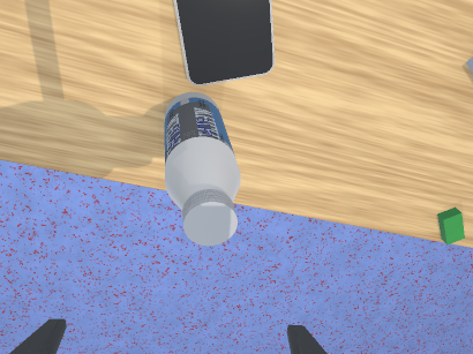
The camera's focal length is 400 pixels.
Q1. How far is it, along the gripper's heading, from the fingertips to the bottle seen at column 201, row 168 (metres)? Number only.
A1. 0.107

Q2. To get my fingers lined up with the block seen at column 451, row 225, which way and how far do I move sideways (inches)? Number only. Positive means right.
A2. 10.6

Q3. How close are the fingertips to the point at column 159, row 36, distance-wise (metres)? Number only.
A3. 0.239

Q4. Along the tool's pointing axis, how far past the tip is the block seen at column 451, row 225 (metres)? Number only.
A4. 0.253

